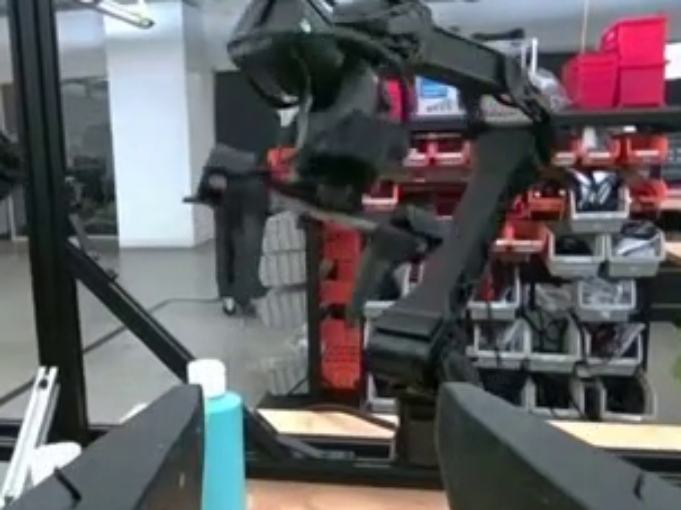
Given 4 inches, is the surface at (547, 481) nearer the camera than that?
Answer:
yes
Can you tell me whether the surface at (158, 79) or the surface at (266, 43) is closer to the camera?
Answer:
the surface at (266, 43)
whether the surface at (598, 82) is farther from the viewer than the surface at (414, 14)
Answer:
yes
